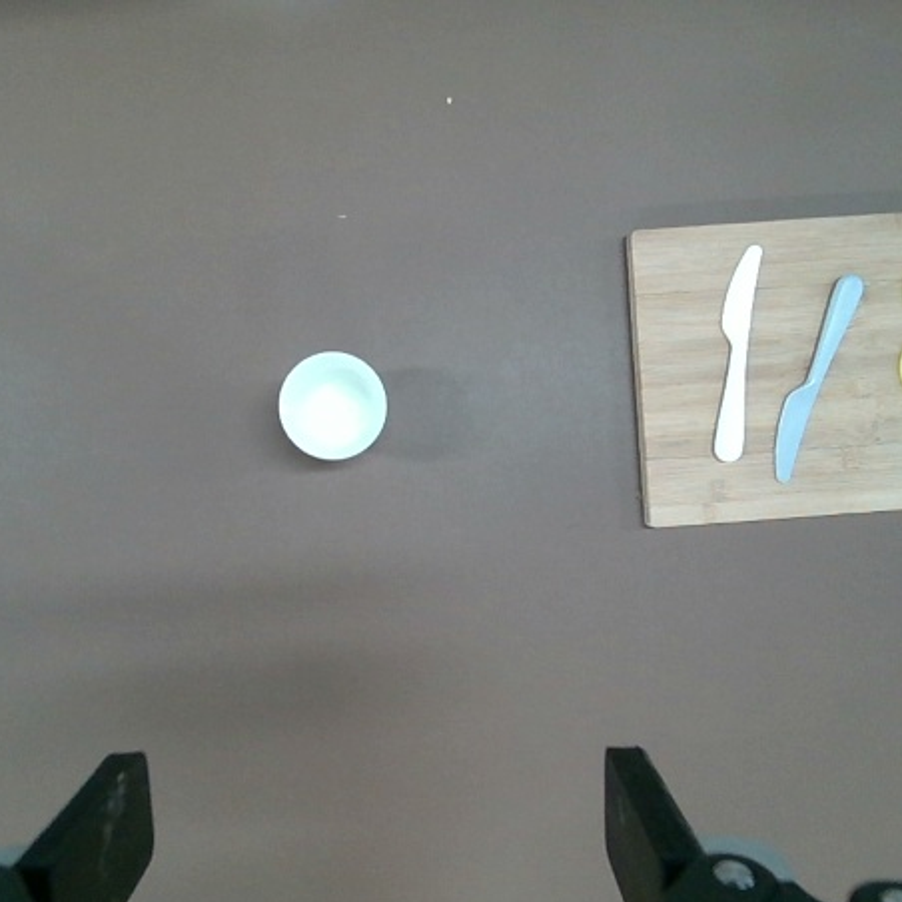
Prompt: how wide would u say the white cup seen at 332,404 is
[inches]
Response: 3.0 in

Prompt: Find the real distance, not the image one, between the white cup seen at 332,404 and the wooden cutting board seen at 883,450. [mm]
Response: 442 mm

